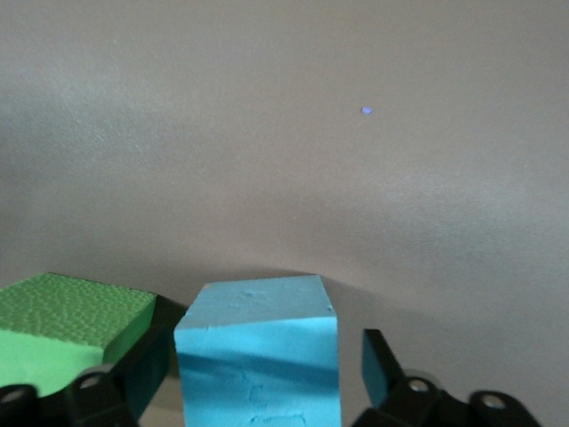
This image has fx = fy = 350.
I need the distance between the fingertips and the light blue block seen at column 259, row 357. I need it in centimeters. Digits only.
3.7
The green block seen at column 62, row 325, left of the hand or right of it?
left
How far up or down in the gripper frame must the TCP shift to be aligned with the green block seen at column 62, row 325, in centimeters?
up: 2.2
